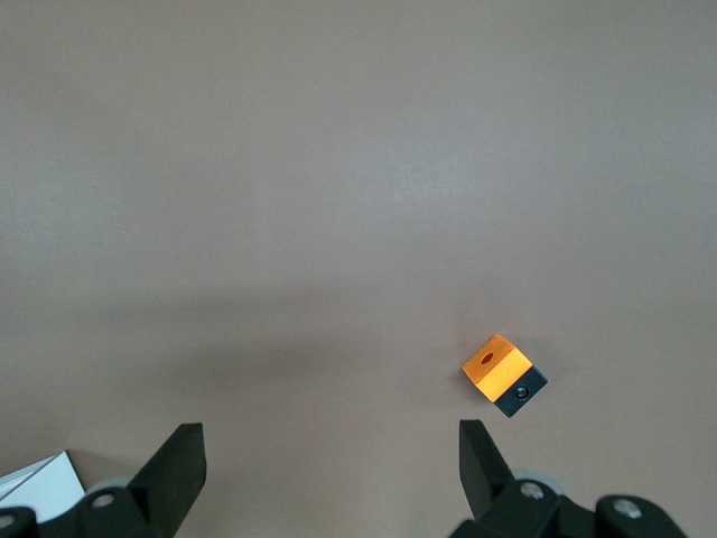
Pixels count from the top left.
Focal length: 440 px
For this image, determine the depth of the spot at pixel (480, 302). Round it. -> It's roughly 24 inches from the lens.
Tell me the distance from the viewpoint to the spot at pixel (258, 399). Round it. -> 25 inches, roughly.
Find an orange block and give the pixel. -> (502, 373)
